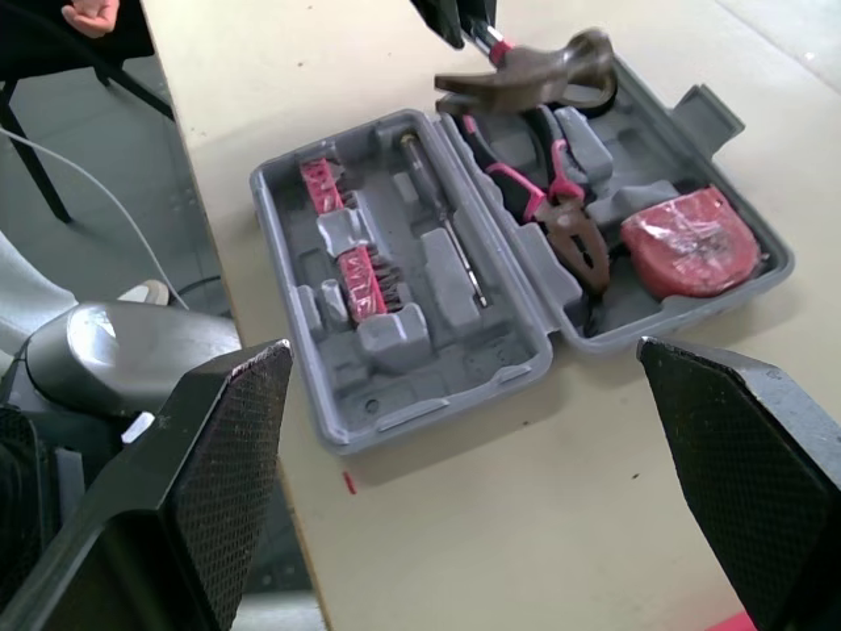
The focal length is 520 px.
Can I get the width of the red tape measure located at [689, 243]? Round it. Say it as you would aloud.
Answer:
six centimetres
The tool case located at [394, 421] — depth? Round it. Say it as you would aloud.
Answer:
twenty-four centimetres
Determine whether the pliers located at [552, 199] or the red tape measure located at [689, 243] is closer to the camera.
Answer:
the red tape measure
